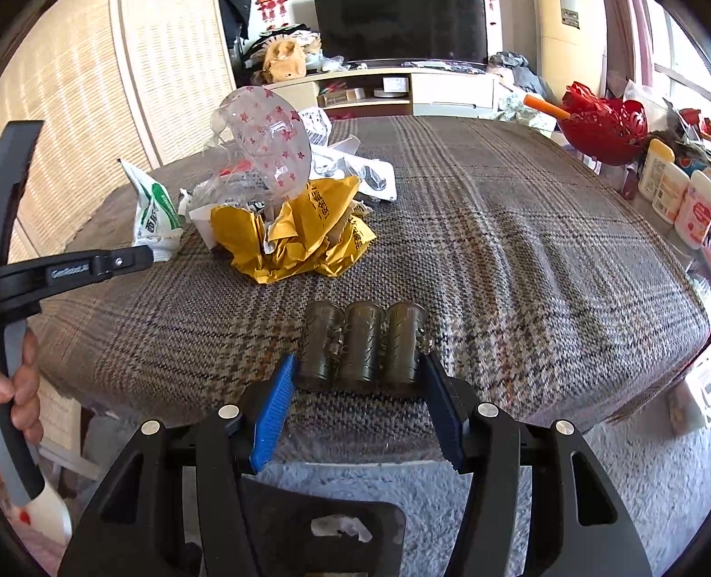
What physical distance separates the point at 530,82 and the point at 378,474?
2.007 meters

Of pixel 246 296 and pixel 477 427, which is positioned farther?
pixel 246 296

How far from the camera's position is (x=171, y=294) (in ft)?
0.582

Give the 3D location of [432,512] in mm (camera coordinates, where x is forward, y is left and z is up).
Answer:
(332, -127, -367)

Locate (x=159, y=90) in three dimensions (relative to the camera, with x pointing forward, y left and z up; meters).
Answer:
(0.507, 0.584, 0.592)

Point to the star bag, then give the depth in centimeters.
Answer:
(270, 138), 11.6 centimeters

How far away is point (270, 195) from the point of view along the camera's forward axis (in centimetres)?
14.4

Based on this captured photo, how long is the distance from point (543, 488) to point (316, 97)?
162.8cm

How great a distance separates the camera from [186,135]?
684mm

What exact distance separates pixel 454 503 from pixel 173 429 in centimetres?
47.0

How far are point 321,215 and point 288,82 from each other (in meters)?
1.490

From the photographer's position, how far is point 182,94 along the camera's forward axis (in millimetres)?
603

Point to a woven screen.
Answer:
(76, 107)

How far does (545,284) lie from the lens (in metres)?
0.141

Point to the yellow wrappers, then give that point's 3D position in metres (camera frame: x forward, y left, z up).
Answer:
[301, 237], at (0.149, 0.030, 0.028)

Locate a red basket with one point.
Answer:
[603, 125]

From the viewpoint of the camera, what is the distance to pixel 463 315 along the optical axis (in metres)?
0.139

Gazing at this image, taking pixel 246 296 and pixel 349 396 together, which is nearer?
pixel 349 396

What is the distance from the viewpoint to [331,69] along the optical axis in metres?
1.149

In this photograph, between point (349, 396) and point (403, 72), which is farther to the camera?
point (403, 72)

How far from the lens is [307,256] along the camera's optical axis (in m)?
0.146
